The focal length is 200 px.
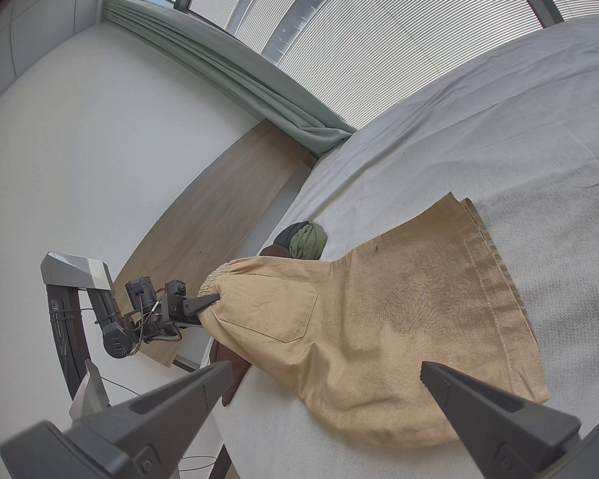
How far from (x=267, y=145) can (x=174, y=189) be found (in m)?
0.620

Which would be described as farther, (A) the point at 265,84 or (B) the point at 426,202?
(A) the point at 265,84

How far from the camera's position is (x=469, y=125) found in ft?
0.955

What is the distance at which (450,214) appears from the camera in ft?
0.662

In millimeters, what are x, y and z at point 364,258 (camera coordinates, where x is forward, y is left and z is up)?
(303, -99, -28)

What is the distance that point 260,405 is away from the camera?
0.934ft

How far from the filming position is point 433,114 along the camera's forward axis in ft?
1.480

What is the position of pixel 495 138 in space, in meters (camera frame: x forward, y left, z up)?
(0.219, -0.300, 0.172)

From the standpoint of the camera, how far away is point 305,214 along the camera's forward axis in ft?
2.472

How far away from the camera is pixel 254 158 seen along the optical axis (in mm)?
1184

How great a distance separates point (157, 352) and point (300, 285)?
0.791 meters

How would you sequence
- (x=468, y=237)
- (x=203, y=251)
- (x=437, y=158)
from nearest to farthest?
1. (x=468, y=237)
2. (x=437, y=158)
3. (x=203, y=251)

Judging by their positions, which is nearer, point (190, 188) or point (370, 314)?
point (370, 314)

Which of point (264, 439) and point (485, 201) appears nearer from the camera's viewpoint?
point (485, 201)

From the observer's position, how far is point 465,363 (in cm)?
11.4

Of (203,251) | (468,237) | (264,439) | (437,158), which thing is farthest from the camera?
(203,251)

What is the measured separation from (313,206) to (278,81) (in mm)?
886

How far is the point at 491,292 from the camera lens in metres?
0.129

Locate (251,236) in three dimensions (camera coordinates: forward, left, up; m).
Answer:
(1.063, 0.249, 0.015)

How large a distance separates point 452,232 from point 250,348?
30.3 centimetres

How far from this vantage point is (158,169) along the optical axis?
0.940 m

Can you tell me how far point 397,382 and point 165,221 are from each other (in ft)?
3.433

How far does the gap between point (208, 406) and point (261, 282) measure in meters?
0.285
